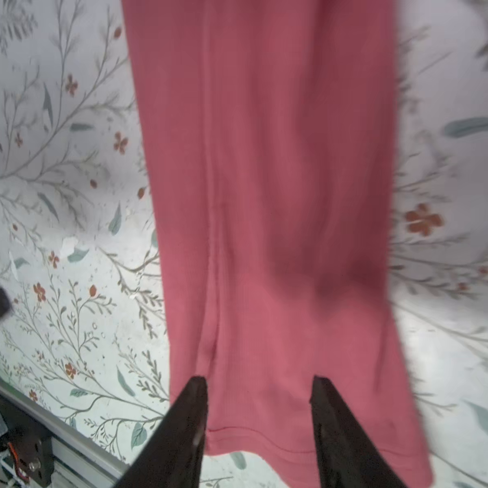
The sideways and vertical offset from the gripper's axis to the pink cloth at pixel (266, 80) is 0.005 m to the right and 0.092 m up.
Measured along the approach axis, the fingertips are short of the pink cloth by 0.091 m.
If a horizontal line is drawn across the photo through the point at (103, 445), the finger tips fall above it.
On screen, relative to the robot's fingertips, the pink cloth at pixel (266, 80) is higher.
